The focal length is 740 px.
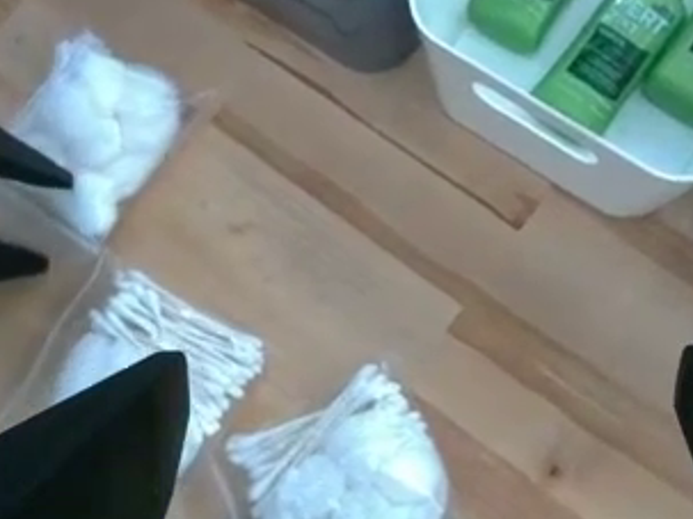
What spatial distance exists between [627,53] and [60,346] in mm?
292

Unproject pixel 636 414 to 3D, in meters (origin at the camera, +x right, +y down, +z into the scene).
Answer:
(0.126, 0.068, 0.319)

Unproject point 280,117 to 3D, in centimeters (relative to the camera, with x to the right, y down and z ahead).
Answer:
(-3.2, -7.0, 37.1)

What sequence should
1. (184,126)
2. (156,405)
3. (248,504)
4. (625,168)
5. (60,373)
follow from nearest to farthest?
(156,405)
(625,168)
(248,504)
(60,373)
(184,126)

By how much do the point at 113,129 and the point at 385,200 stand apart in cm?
13.1

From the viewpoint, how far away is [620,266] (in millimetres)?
334

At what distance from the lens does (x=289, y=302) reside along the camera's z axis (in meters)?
0.35

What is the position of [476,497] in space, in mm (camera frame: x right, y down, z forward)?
(56, 103, 320)

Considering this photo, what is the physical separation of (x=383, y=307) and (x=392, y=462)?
0.07 m

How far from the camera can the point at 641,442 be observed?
1.037 feet

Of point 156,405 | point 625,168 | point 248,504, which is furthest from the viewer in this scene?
point 248,504

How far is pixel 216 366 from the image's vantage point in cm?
33.4

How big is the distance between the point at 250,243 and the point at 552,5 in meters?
0.18

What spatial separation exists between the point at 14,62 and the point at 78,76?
66mm

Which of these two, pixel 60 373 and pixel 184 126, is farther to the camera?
pixel 184 126

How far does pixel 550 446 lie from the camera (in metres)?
0.32

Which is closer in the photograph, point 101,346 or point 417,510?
point 417,510

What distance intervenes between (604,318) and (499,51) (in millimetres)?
136

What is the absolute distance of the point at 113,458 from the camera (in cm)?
8.4

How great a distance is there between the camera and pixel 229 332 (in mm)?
344

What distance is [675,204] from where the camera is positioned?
33.7cm

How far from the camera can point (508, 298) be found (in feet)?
1.11

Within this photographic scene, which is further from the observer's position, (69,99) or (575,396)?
(69,99)
